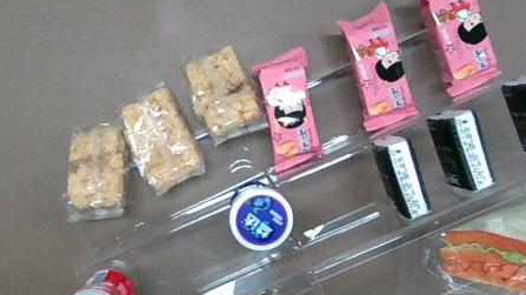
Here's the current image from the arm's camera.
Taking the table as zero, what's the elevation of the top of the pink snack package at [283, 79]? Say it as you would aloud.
Seven centimetres.
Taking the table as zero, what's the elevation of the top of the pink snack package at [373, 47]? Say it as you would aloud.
Seven centimetres.
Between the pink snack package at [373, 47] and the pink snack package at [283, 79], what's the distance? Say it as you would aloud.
Ten centimetres.
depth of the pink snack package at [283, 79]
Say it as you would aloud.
Forty-eight centimetres.
